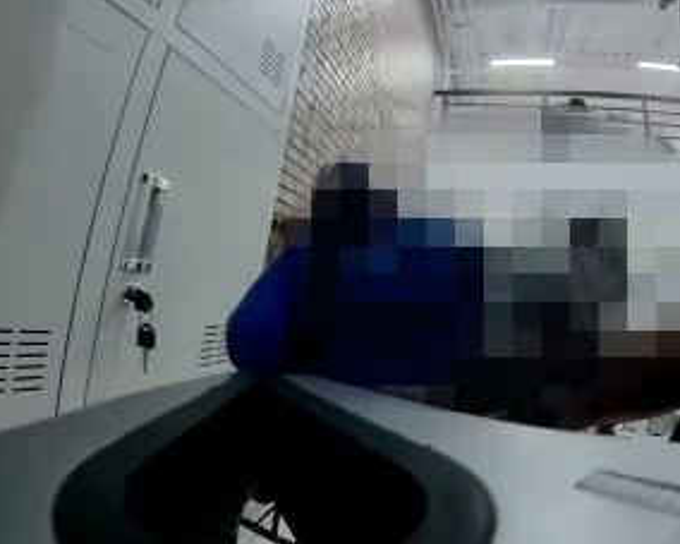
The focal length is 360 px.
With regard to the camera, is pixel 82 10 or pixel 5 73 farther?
pixel 82 10

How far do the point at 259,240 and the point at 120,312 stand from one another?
0.871ft

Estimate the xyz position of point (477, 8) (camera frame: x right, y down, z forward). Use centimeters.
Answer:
(214.2, -359.4, 429.2)

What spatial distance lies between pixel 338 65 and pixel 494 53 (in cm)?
449.9

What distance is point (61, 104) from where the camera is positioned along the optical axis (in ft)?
0.729

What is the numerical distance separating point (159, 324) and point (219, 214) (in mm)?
164

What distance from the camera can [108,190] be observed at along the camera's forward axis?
29.1 centimetres

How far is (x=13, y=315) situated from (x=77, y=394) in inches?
4.50

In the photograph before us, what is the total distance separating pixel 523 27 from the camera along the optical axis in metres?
4.392

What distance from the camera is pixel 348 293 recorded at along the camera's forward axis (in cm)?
13.3

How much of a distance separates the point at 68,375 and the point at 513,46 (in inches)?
249.20

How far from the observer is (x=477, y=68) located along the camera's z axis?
5.212m

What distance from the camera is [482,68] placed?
523.3cm

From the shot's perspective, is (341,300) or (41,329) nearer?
(341,300)

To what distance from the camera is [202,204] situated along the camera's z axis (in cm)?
42.2

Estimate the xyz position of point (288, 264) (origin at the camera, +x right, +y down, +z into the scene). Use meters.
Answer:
(-0.020, -0.003, 0.139)

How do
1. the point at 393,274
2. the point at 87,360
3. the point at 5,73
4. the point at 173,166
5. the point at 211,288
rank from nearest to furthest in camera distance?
the point at 393,274 < the point at 5,73 < the point at 87,360 < the point at 173,166 < the point at 211,288

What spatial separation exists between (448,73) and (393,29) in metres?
3.077

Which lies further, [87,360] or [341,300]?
[87,360]

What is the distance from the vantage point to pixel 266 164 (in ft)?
1.780

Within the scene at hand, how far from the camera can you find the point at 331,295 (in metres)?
0.134

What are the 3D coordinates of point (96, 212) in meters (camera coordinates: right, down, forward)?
(-0.224, -0.050, 0.283)

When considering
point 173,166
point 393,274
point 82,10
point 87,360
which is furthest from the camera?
point 173,166
